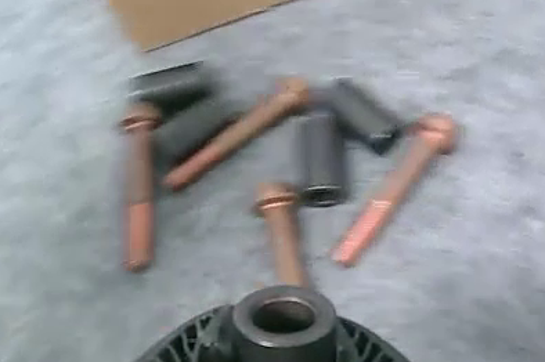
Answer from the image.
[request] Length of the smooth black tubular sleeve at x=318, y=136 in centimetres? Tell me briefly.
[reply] Probably 3.9 centimeters.
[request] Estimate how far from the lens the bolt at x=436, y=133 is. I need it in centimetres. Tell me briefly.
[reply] Roughly 25.3 centimeters from the viewpoint.
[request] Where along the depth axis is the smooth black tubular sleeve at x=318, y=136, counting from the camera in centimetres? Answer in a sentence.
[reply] I'd estimate 25.8 centimeters.
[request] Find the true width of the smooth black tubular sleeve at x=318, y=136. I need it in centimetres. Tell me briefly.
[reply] Around 1.9 centimeters, I'd say.
